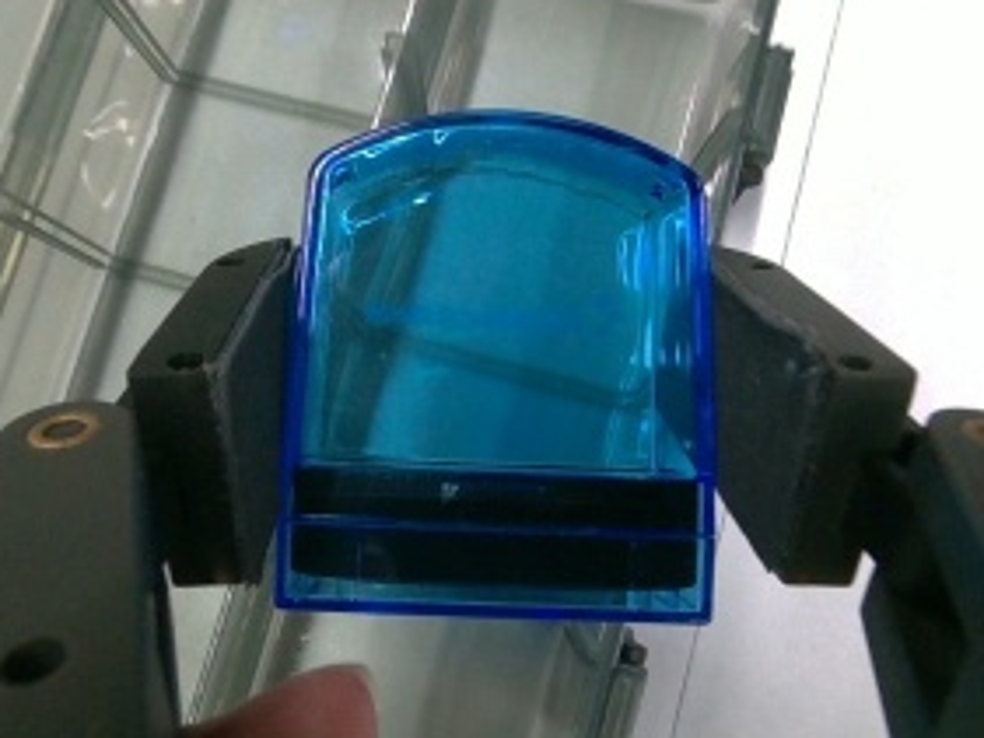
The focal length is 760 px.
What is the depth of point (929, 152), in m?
0.174
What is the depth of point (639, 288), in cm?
9.2
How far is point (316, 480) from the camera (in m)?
0.087
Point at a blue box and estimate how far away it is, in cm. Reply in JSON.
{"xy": [502, 435], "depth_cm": 8.9}
